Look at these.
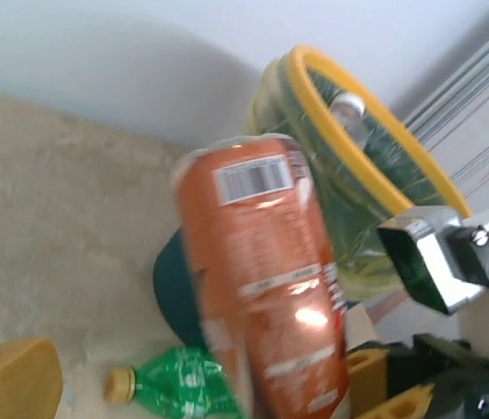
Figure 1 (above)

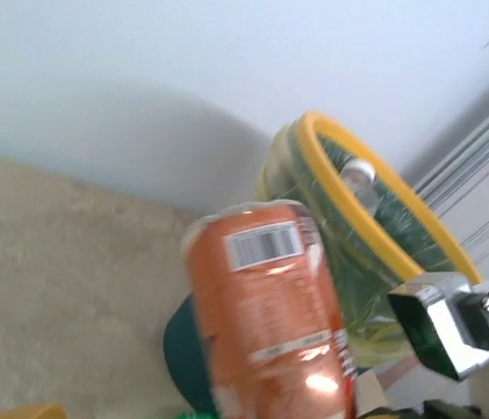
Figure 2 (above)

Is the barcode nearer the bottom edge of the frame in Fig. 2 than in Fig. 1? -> Yes
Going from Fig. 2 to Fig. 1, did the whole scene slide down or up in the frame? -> Up
